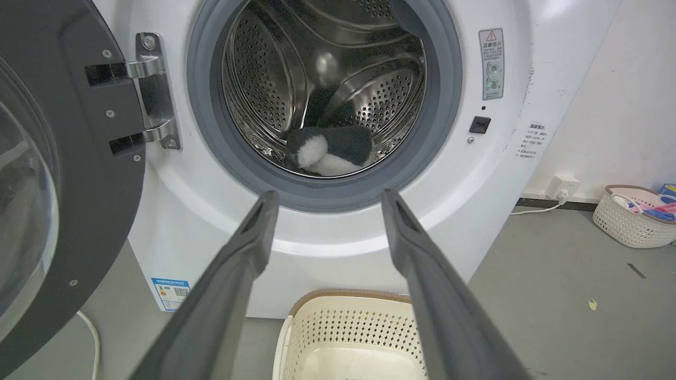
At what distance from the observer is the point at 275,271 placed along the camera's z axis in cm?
45.7

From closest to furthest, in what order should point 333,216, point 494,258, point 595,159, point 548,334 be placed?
1. point 333,216
2. point 548,334
3. point 494,258
4. point 595,159

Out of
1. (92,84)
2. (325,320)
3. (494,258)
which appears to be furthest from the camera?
(494,258)

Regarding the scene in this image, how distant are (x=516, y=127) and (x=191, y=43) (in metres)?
0.401

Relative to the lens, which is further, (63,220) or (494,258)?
(494,258)

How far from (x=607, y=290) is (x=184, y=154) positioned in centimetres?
116.5

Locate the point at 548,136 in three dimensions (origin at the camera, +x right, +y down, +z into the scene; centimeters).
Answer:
(27.9, -6.1, 32.5)

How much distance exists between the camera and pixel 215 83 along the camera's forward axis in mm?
329

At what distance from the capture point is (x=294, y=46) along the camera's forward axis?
0.621 m

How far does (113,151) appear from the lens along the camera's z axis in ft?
0.902

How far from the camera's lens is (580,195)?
3.419ft

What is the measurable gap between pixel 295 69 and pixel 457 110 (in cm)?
46.0

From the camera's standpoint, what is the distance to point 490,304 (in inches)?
25.78

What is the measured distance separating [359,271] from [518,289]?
0.557 m

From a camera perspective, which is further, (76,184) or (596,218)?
(596,218)

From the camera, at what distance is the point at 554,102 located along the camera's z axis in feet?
0.991

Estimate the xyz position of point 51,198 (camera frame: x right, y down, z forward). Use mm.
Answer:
(-214, 11, 187)

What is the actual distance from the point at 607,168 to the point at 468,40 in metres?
1.183

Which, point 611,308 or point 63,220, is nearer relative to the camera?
point 63,220

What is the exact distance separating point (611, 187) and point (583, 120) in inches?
14.47

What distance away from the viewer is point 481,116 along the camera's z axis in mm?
331

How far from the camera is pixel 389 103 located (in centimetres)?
70.8

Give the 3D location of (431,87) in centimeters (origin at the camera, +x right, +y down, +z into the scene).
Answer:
(12.8, -12.5, 33.4)
